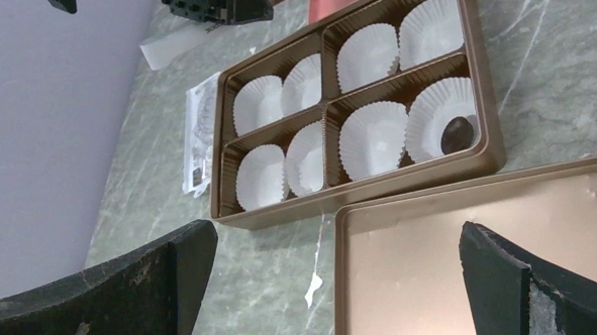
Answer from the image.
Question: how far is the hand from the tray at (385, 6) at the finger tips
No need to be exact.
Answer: 37 centimeters.

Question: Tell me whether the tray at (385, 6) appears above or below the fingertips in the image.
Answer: Above.

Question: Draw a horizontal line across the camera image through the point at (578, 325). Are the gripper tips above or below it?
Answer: Above.

